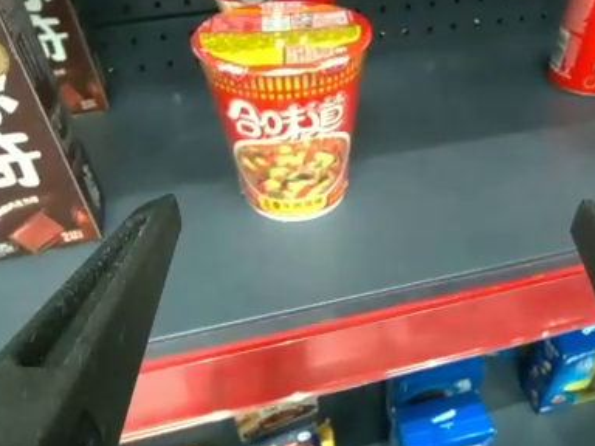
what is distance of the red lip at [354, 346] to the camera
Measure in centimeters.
26.7 centimeters or so.
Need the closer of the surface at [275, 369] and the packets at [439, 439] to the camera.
The surface at [275, 369] is the nearer one.
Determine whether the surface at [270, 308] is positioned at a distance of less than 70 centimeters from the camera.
Yes.
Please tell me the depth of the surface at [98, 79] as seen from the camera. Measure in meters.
Estimated at 0.418 meters.
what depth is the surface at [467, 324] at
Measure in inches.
I'd estimate 10.8 inches.
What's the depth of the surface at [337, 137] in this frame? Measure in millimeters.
It's about 284 millimeters away.
